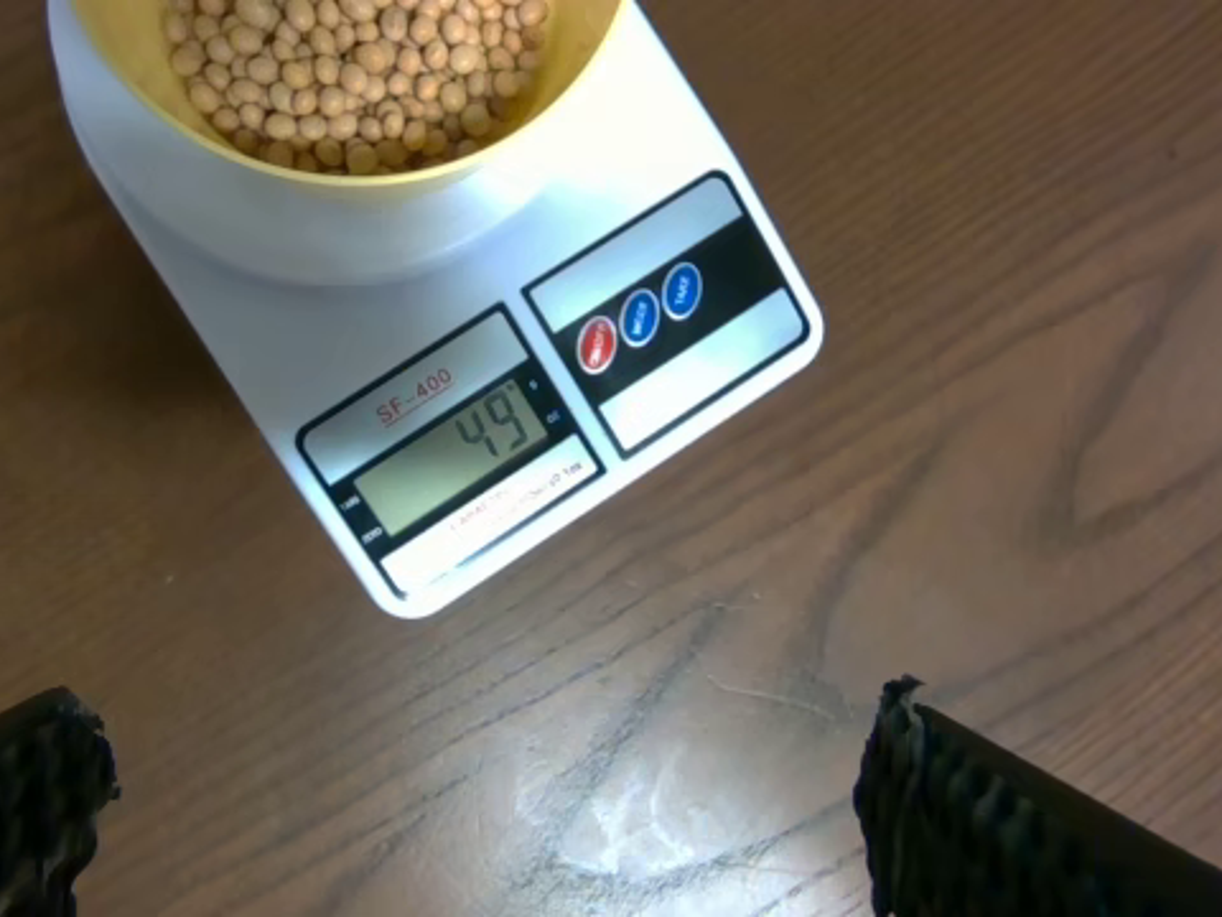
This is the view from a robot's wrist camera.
Before I go further, how long is the display at (x=451, y=457)? Answer: 5.1 cm
Could you tell me how far apart the scale at (x=487, y=342) and the display at (x=451, y=457) really are? Answer: 3.3 cm
For a two-finger grasp, how wide is the display at (x=451, y=457)? Answer: 1.8 cm
Work out how far the scale at (x=487, y=342) is from the camera's viewpoint. Answer: 22.5 cm
